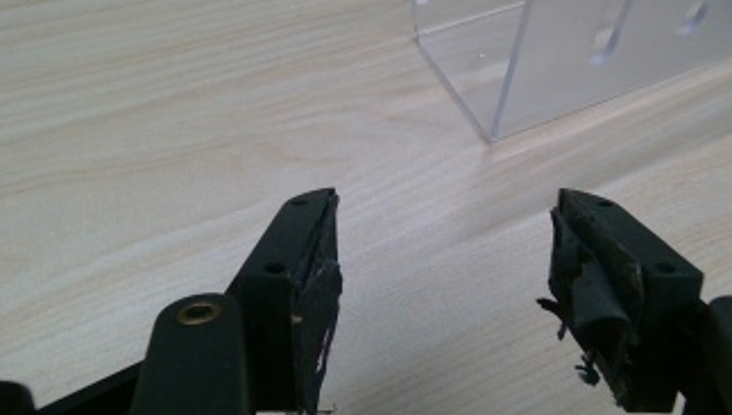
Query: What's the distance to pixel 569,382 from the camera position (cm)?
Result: About 13.6 centimetres.
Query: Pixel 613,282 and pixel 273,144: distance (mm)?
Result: About 136 millimetres.
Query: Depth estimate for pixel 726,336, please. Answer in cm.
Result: About 6.1 centimetres.
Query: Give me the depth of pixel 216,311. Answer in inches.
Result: About 2.8 inches.
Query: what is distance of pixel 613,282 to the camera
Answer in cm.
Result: About 8.0 centimetres.
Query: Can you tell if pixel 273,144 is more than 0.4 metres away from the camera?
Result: Nope.
